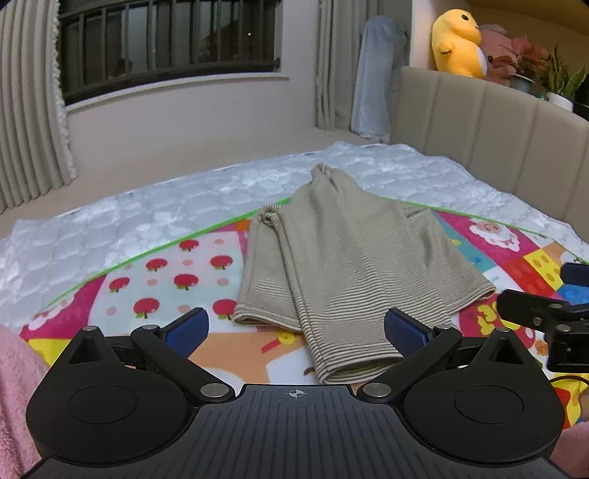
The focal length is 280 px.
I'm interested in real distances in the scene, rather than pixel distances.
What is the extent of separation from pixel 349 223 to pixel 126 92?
4.407 feet

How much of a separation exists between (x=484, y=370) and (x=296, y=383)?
0.20 metres

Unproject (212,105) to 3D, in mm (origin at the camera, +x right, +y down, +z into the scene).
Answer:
(-453, -752, 1334)

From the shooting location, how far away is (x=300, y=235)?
0.38m

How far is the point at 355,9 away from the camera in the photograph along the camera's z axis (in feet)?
4.11

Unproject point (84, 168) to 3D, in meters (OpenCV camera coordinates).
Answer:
(-1.097, -0.384, 1.088)

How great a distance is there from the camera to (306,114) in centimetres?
166.6

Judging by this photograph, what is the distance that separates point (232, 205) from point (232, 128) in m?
1.15

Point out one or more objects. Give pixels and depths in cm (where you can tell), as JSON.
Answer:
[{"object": "pink cloth", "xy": [14, 387]}, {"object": "beige padded headboard", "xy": [497, 140], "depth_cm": 64.4}, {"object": "white quilted mattress", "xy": [147, 206], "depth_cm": 49.9}, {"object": "yellow plush toy", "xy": [458, 44], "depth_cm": 70.3}, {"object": "colourful play mat", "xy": [177, 272], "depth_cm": 32.3}, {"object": "beige striped knit garment", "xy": [342, 265], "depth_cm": 32.4}]

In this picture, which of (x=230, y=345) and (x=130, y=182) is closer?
(x=230, y=345)

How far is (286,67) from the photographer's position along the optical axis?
1.43m

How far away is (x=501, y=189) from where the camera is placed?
2.211ft

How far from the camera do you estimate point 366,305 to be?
0.904 ft

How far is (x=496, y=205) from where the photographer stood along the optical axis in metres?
0.57

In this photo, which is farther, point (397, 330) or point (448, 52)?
point (448, 52)

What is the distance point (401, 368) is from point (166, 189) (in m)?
0.61

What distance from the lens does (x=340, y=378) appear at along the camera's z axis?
0.722ft

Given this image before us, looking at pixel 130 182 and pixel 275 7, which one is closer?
pixel 130 182
